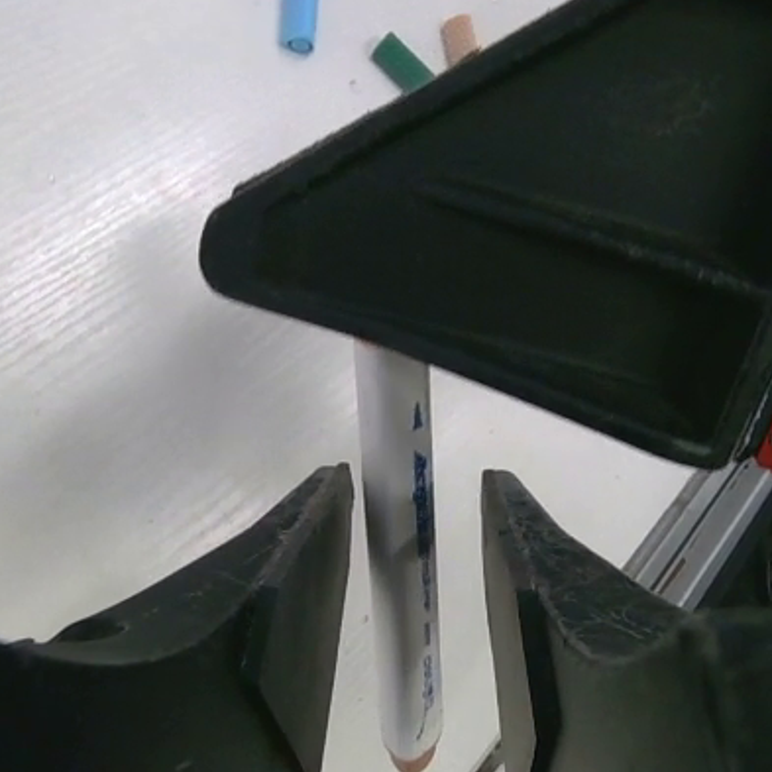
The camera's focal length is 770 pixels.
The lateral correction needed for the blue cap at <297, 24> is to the left.
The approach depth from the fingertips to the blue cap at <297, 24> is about 0.200 meters.
